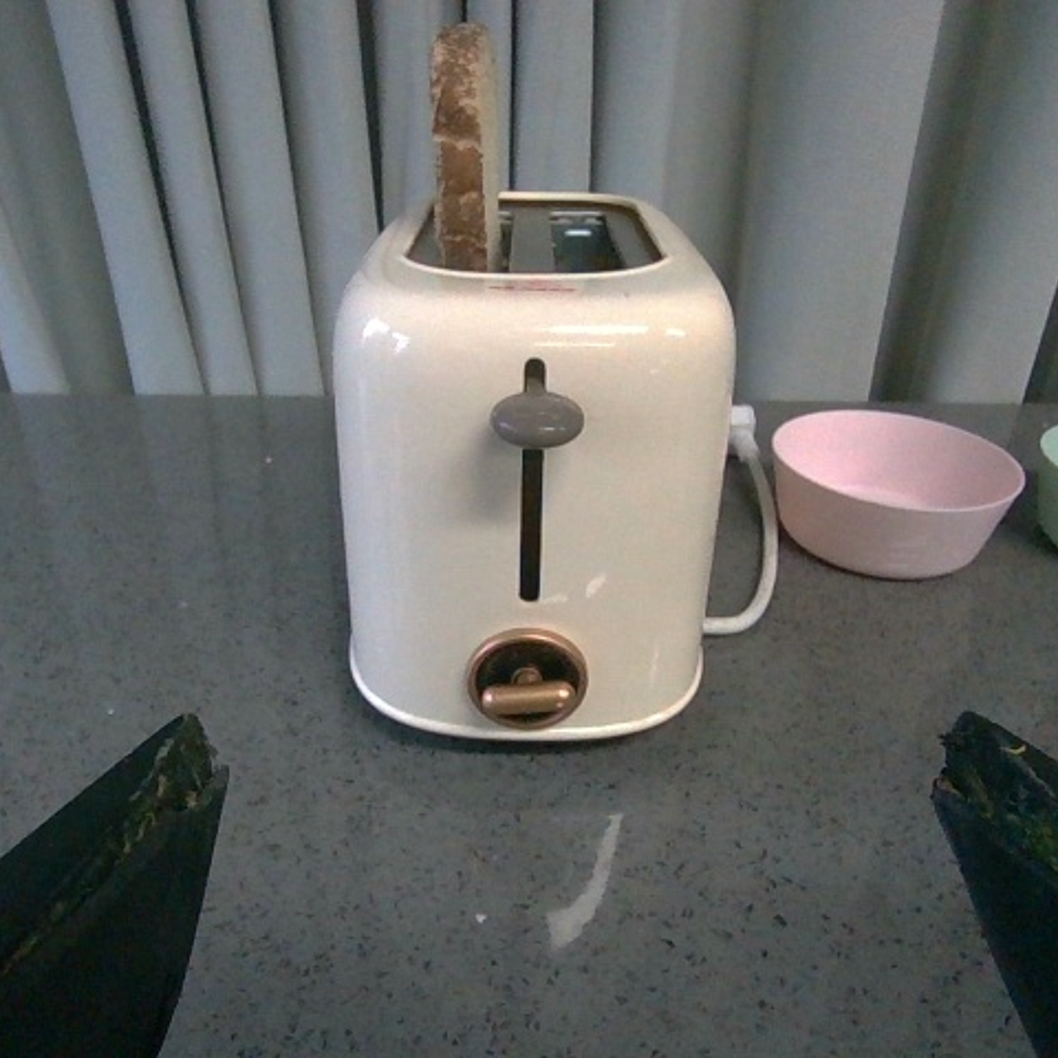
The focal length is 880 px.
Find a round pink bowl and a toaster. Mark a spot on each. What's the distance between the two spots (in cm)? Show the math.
Round pink bowl: pixel (889, 519), depth ~ 39.1 cm
Toaster: pixel (532, 413), depth ~ 22.3 cm
Difference in the image plane ~ 17.0 cm
Depth difference = 39.1 - 22.3 = 16.8 cm
Total distance = sqrt(difference in the image plane**2 + depth difference**2) = sqrt(17.0**2 + 16.8**2) = 23.9 cm
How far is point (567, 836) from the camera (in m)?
0.283
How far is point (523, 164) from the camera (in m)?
0.551
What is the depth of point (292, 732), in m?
0.324
